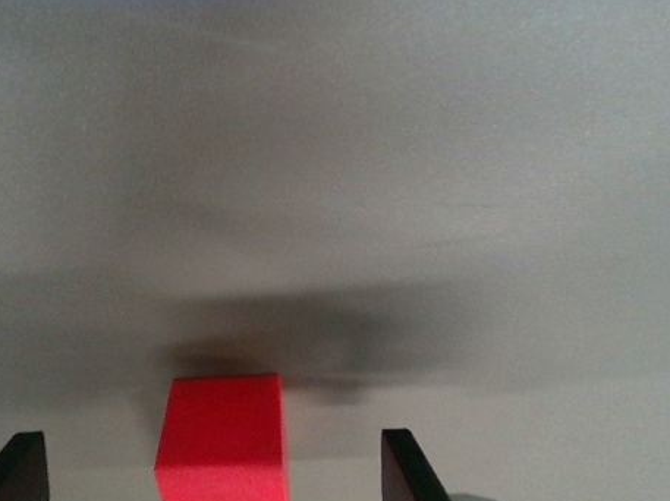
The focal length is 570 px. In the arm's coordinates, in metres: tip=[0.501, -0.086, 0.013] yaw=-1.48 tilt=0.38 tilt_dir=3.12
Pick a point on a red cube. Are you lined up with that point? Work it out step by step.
Red cube: at (222, 472)
Going straight down, the gripper lands at: (214, 438)
Error right in the picture ≈ 0.003 m
Error up in the picture ≈ 0.002 m
Picture right, in the arm's axes = (cos(yaw), sin(yaw)) = (cos(-1.48), sin(-1.48)) = (0.091, -0.996)
Picture up, in the arm's axes = (-sin(yaw), cos(yaw)) = (0.996, 0.091)
Move = error right · picture right + error up · picture up = 0.003 · (0.091, -0.996) + 0.002 · (0.996, 0.091) = (0.002, -0.003) m
Target = tip + move = (0.501, -0.086) + (0.002, -0.003) = (0.503, -0.089) m
Distance to move = √(0.002² + (-0.003)²) = 0.004 m
Lined up (within 0.02 m)? 0.004 < 0.02, so yes
